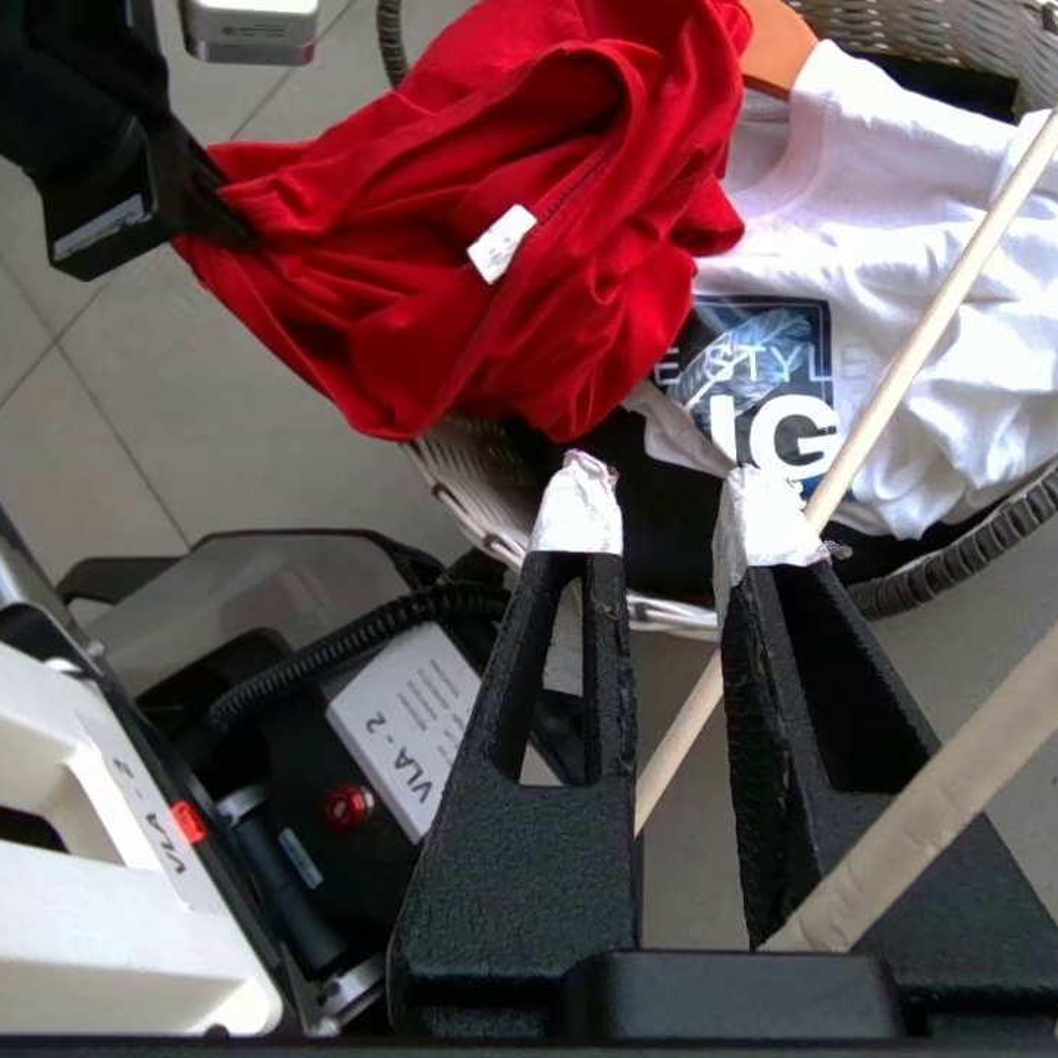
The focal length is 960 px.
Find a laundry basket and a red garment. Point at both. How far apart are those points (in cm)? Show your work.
Laundry basket: pixel (991, 46), depth ≈ 44.8 cm
Red garment: pixel (560, 112), depth ≈ 39.7 cm
Gap in the image plane ≈ 20.7 cm
Depth gap = 44.8 - 39.7 = 5.1 cm
Total distance = sqrt(gap in the image plane^2 + depth gap^2) = sqrt(20.7^2 + 5.1^2) = 21.3 cm
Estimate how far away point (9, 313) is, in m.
1.109
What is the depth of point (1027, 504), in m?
0.306
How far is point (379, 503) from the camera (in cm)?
89.1
